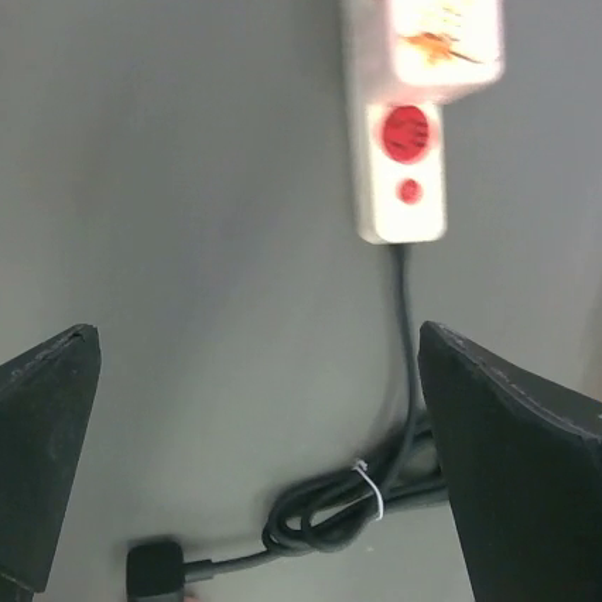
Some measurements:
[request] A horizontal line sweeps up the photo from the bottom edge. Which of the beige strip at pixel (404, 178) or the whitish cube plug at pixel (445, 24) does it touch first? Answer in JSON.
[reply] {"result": "the beige strip"}
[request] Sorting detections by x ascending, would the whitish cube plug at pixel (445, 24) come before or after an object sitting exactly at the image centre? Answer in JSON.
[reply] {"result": "after"}
